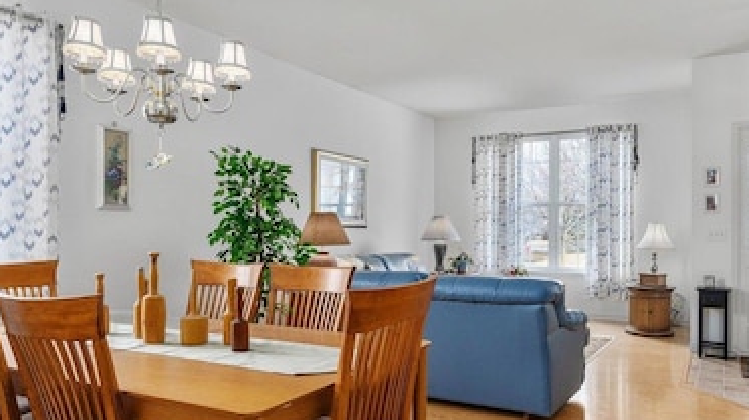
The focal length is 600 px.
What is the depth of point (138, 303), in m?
2.279
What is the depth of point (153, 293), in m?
2.230
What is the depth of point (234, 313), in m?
2.125
